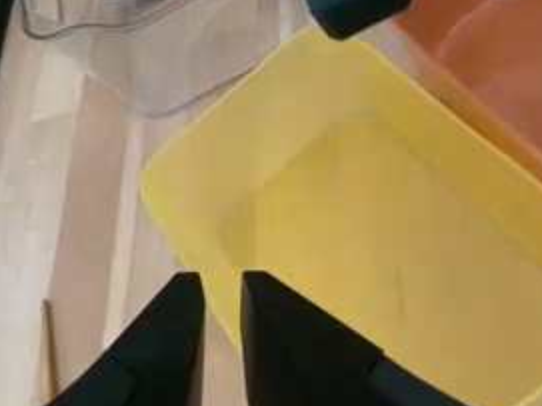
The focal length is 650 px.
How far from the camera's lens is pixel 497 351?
0.964 feet

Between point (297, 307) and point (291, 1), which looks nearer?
point (297, 307)

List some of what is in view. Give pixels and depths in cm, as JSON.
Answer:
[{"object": "yellow tray", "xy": [393, 241], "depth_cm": 33.1}]

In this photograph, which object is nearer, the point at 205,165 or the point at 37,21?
the point at 205,165

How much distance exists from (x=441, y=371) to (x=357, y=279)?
2.23 inches

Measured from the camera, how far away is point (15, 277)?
1.366 ft

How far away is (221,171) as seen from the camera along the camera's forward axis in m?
0.35

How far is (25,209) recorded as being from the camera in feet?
1.44

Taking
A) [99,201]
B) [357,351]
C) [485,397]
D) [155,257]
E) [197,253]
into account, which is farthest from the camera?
[99,201]

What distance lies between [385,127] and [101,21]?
25.6 centimetres

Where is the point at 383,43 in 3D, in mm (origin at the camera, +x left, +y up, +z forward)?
(-62, 92, 384)

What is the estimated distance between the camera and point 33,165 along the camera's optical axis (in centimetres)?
45.4

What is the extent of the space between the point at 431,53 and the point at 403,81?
6.7cm

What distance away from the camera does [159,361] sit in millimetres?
72

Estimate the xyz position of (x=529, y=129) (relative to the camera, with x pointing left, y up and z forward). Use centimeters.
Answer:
(-11.8, 3.5, 32.5)

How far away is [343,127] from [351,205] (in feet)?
0.16

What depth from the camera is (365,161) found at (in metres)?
0.35

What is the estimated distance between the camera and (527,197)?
26.5 centimetres
